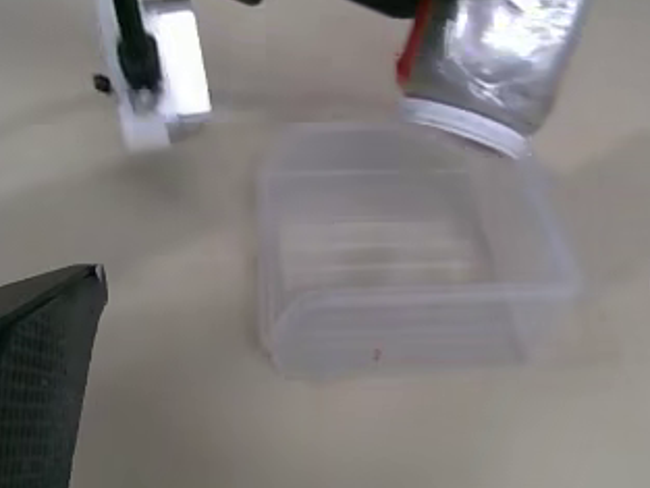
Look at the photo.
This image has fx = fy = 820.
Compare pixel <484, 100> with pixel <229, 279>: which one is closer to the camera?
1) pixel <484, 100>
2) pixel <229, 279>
1

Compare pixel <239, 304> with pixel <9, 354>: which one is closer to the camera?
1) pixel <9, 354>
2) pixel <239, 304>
1

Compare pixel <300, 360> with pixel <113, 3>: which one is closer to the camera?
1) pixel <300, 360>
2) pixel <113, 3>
2

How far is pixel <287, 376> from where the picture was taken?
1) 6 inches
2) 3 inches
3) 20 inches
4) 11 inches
4

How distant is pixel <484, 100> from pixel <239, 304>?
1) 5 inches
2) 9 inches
1

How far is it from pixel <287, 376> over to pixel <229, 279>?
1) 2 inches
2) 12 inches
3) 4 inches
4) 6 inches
1

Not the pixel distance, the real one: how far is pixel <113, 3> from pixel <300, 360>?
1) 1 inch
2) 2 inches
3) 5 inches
3

